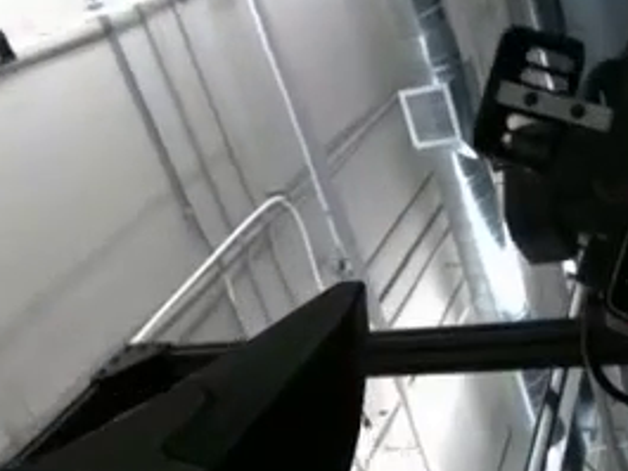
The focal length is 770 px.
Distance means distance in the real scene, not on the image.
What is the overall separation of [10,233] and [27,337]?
300mm

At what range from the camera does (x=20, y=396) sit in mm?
2356

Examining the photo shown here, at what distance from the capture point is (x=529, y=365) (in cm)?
63.3

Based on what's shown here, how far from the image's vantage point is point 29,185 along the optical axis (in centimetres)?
239.4

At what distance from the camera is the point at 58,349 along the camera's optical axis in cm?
246.1

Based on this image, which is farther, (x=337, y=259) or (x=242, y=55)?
(x=337, y=259)

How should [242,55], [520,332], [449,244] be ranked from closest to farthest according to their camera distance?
[520,332]
[242,55]
[449,244]

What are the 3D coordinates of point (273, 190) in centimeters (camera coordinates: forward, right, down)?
(335.3, -15.6, -19.5)

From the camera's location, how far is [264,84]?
3337 millimetres

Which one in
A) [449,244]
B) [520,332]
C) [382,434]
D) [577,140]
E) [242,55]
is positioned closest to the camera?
[577,140]

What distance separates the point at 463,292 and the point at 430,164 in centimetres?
82.4

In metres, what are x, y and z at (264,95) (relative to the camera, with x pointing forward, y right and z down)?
(3.335, -0.199, -0.598)

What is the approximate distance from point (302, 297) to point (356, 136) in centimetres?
88.2

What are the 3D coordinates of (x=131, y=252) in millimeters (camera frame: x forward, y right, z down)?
(2714, -587, 49)

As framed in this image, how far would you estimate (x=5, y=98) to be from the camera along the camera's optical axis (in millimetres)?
2332

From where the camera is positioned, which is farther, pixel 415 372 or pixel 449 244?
pixel 449 244

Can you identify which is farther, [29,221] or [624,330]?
[29,221]

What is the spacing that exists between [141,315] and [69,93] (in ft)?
2.500

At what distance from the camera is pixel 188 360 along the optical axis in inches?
31.83

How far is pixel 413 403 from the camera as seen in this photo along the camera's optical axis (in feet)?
12.735

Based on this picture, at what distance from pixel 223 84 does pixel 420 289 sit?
1743mm

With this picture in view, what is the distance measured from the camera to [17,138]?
7.764 feet
